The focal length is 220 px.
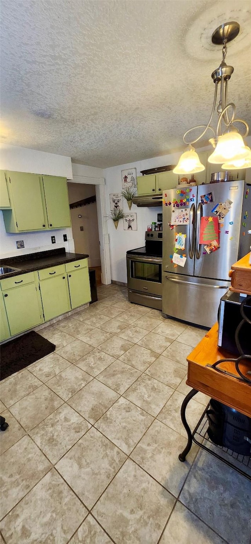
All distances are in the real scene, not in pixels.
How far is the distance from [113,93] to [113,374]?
8.18 ft

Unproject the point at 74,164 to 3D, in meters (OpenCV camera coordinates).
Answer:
(-0.93, -1.95, 3.91)

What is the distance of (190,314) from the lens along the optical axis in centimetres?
291

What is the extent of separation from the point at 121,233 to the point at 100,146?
1808 millimetres

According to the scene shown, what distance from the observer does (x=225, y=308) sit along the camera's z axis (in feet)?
3.59

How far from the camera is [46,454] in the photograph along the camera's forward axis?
57.4 inches

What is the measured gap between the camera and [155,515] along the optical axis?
113 centimetres

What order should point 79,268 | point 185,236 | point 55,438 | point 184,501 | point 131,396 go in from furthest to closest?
point 79,268
point 185,236
point 131,396
point 55,438
point 184,501

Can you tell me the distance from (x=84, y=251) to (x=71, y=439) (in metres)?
5.17

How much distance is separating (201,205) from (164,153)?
1.61 m

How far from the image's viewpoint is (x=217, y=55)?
4.40 ft

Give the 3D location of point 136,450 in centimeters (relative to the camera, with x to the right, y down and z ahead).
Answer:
(8, 120, 146)

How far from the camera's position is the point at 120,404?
71.3 inches

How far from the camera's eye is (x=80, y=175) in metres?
4.02

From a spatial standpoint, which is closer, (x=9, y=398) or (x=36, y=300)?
(x=9, y=398)

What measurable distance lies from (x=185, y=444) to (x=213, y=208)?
2.18 meters

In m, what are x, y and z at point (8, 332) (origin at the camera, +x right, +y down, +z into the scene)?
(-1.45, 0.75, 2.68)

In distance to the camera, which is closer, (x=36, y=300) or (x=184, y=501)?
(x=184, y=501)

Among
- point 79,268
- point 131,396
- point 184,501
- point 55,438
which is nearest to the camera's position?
point 184,501

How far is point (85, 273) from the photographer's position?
11.7ft

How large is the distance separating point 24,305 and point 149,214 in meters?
2.59

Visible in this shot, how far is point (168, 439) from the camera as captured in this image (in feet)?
4.96
